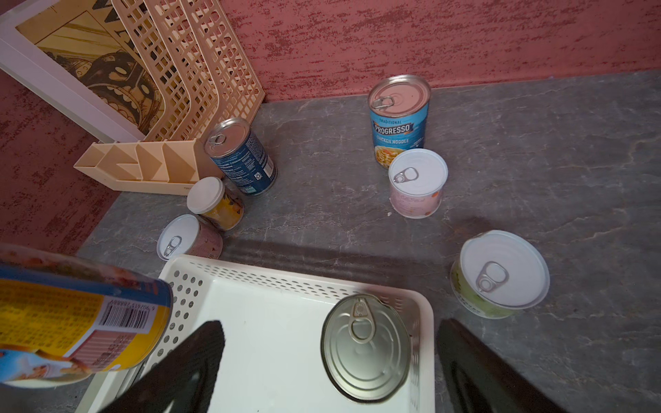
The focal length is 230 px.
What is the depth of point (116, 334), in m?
0.153
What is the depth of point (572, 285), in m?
0.261
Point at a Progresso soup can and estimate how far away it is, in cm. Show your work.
Location: (398, 99)
Opposite edges: (371, 124), (427, 117)
Span in the image = √((427 - 371)² + (124 - 117)²) = 56 px
True span ≈ 7.6 cm
Depth = focal length × true span / span in the image = 230 × 7.6 / 56 = 31.2 cm
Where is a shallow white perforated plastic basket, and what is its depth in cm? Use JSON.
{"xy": [272, 307], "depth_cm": 33.4}
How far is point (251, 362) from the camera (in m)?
0.306
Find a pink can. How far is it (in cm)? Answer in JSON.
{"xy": [418, 168], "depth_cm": 32.0}
